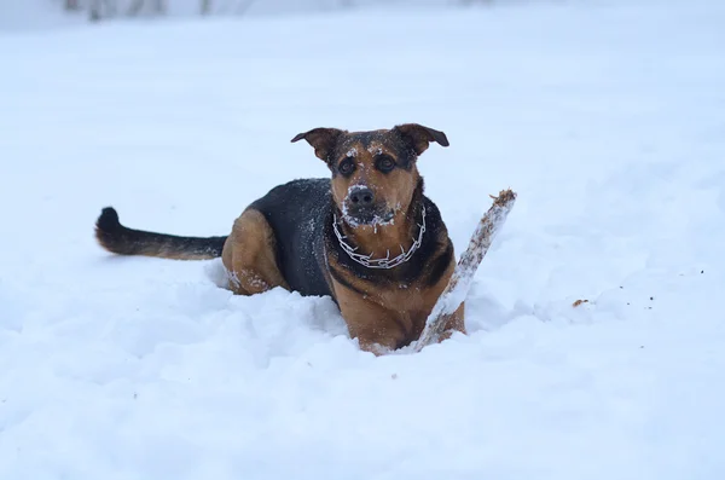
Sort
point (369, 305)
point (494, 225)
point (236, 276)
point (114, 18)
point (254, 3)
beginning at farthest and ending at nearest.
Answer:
point (254, 3) → point (114, 18) → point (236, 276) → point (369, 305) → point (494, 225)

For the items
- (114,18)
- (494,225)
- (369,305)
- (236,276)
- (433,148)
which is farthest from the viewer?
(114,18)

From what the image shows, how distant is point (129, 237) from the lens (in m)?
6.43

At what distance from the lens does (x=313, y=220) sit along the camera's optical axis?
583cm

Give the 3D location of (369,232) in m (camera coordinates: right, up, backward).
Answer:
(0.04, 0.05, -4.80)

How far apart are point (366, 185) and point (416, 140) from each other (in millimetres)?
769

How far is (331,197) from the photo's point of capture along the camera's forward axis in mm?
5195

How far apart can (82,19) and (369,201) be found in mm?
33802

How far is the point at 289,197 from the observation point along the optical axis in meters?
6.30

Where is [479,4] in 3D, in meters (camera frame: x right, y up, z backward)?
(5.69, 11.49, -35.78)

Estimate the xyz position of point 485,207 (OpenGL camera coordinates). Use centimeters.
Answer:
(117, 31, -698)

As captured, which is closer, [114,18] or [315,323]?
[315,323]

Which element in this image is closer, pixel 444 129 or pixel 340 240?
pixel 340 240

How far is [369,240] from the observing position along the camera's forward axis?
4855 millimetres

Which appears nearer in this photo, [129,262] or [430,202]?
[430,202]

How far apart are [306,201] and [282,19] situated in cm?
1850

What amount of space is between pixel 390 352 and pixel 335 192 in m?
1.12

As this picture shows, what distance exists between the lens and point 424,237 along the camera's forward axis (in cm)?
496

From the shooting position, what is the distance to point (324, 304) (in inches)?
216

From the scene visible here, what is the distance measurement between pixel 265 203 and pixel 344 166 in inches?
76.1

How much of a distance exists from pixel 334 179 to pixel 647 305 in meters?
2.11

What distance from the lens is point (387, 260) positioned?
4.88m

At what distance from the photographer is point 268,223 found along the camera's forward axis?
636 cm
